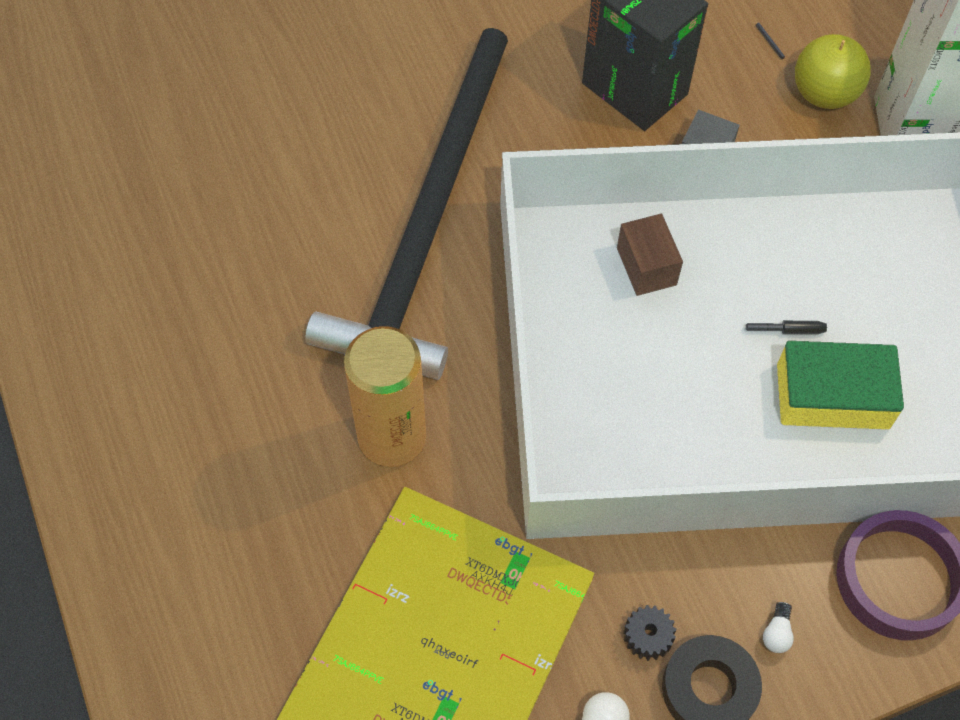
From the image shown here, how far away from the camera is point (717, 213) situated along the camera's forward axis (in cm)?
114.9

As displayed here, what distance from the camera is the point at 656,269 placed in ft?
3.547

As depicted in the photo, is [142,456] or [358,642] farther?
[142,456]

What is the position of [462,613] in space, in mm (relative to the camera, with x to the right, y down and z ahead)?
(-13, 182, 979)

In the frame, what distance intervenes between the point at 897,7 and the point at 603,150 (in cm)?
37.0

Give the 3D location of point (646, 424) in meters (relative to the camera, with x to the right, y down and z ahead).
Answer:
(0.130, 0.050, 1.058)

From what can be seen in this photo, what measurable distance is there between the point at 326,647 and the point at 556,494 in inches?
7.75

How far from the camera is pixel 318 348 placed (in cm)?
109.0

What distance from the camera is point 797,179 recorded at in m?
1.137

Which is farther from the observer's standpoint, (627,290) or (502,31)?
(502,31)

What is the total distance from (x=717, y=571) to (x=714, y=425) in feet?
0.386

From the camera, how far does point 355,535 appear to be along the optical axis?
3.337ft

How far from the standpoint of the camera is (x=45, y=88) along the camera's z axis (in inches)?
47.62

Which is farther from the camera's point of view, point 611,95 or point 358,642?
point 611,95

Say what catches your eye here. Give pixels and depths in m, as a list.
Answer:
- bulb (779, 629): 0.965 m

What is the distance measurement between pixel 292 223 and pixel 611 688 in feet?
1.528

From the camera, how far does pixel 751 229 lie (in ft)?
3.746

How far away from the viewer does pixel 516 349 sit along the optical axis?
102.5cm
